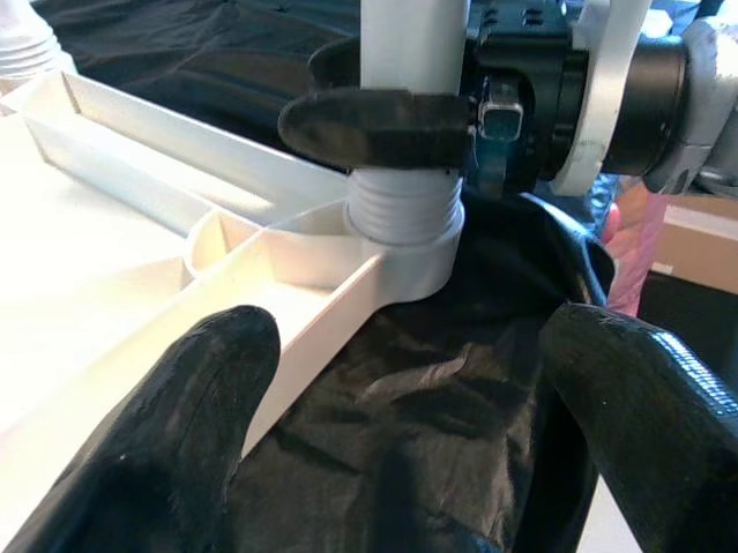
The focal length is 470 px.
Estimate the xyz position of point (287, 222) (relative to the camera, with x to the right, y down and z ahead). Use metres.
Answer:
(-0.037, -0.024, 0.211)

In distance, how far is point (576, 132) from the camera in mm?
145

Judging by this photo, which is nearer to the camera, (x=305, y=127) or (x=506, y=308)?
(x=305, y=127)

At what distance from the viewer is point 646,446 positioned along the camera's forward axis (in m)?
0.070

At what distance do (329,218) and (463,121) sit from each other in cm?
8.5

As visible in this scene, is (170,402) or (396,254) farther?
(396,254)

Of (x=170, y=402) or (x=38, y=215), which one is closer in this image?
(x=170, y=402)

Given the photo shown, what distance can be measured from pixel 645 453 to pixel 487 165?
10.6cm

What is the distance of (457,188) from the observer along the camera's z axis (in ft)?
0.620

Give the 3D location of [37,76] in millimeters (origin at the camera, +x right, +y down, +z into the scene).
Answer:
(-224, -135, 316)

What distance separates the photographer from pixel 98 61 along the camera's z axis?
383 mm

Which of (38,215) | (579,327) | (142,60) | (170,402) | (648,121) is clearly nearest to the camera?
(170,402)

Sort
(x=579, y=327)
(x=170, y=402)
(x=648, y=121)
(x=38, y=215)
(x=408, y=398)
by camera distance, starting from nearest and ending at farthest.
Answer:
(x=170, y=402)
(x=579, y=327)
(x=648, y=121)
(x=408, y=398)
(x=38, y=215)

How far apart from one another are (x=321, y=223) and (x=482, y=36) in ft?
0.338

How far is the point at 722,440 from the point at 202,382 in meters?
0.071

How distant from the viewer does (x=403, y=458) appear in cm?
17.0

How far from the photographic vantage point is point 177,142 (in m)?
0.289

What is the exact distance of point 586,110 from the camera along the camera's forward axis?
0.459ft

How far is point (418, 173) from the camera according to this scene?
6.59 inches

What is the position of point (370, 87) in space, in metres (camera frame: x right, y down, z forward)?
(0.000, -0.063, 0.156)

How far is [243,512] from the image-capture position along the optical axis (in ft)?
0.513

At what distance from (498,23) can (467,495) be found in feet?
0.512

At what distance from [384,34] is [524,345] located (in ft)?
0.438
